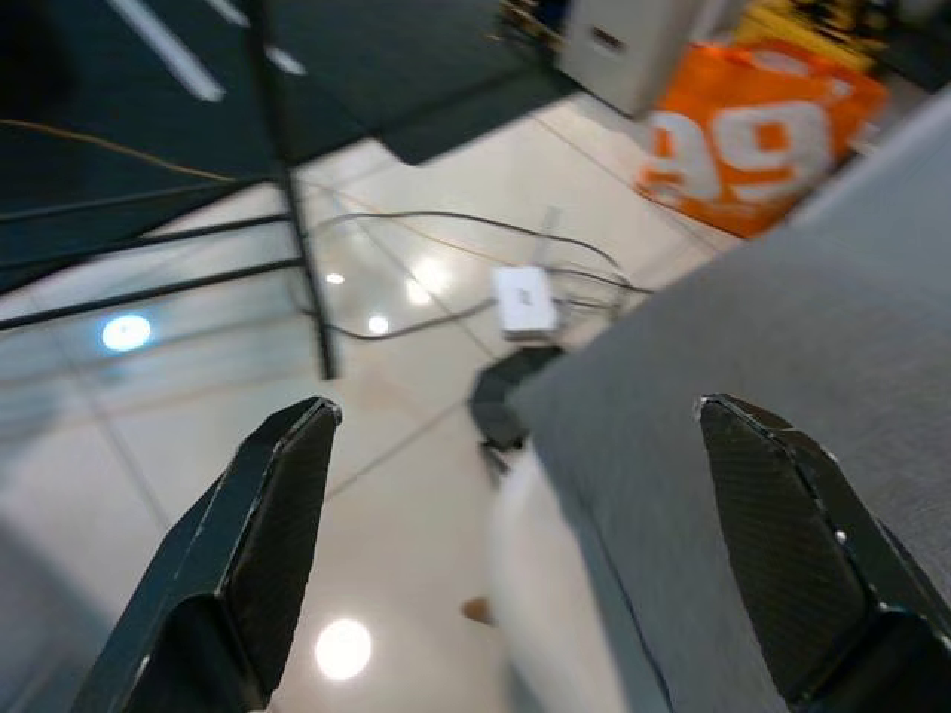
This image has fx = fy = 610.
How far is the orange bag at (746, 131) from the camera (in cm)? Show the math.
Physical size: about 31.1 cm
Edge pixels: (665, 97), (830, 168)
Apparent size = sqrt((830 - 665)^2 + (168 - 97)^2) = 180 px
Distance = focal length * physical size / apparent size = 610 * 31.1 / 180 = 105.4 cm
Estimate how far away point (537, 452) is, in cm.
47.0
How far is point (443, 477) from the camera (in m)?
0.874
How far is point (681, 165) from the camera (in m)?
1.137
